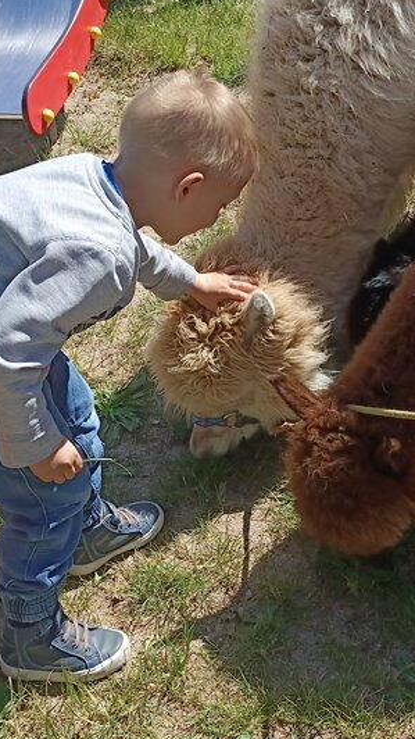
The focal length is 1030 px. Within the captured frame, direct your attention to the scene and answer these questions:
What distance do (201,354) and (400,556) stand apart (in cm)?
85

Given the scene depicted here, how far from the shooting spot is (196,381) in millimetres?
3107

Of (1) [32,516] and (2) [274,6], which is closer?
(1) [32,516]

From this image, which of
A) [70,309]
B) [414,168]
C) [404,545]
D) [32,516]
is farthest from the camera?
[414,168]

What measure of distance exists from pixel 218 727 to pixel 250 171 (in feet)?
4.76

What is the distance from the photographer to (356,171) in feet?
11.6

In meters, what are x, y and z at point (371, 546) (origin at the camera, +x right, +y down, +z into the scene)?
(0.44, 0.47, 2.75)

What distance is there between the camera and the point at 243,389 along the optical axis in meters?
3.14

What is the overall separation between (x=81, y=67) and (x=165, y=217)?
124 inches

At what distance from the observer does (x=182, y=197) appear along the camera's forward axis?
2.42 m

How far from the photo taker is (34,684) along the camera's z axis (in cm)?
292

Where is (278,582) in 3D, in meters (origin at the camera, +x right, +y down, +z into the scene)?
(0.22, 0.65, 3.13)

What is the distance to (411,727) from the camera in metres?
2.68

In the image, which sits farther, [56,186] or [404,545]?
[404,545]

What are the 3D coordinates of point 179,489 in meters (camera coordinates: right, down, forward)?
(-0.09, 0.41, 3.56)

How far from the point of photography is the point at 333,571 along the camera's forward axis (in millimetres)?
3114

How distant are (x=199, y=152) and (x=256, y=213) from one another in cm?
128

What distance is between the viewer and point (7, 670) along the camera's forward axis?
9.57 feet

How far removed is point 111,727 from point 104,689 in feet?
0.43

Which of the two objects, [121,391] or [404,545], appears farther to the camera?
[121,391]

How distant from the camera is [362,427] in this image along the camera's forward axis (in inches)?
105

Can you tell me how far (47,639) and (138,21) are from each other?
4.97 m

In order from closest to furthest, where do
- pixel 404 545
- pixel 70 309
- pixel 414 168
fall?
1. pixel 70 309
2. pixel 404 545
3. pixel 414 168
